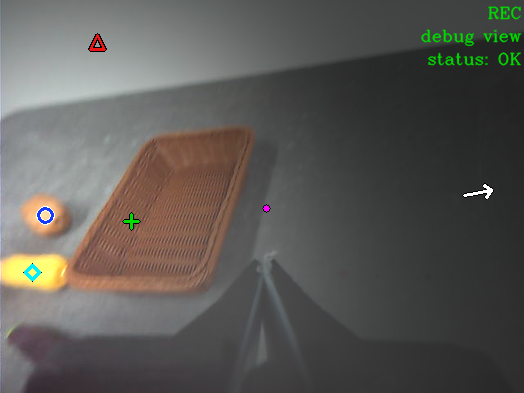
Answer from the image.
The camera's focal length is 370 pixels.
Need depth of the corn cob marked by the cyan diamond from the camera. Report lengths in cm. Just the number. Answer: 49.1
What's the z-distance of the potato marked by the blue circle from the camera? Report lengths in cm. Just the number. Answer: 55.7
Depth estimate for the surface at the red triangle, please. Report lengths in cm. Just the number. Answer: 82.1
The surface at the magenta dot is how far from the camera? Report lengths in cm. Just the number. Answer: 51.8
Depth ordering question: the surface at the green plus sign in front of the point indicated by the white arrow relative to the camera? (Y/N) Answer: N
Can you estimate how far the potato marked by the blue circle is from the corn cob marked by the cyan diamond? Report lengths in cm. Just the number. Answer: 10.1
